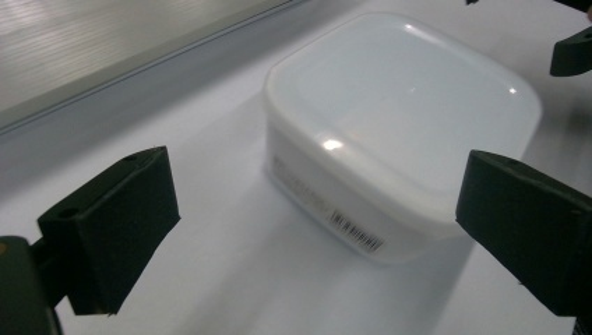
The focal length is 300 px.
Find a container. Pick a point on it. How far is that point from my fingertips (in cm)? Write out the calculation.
Where the fingertips would meet: at (323, 173), depth ≈ 11.2 cm
Container: at (398, 110), depth ≈ 14.5 cm
Forward = object depth - fingertip depth = 14.5 - 11.2 = 3.3 cm
Right of the fingertips ≈ 3.9 cm
Down from the fingertips ≈ -2.9 cm
Straight-line distance = sqrt(forward^2 + right^2 + down^2) = sqrt(3.3^2 + 3.9^2 + (-2.9)^2) = 5.9 cm
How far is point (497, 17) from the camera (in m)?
0.367
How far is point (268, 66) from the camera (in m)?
0.246
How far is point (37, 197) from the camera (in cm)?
15.7
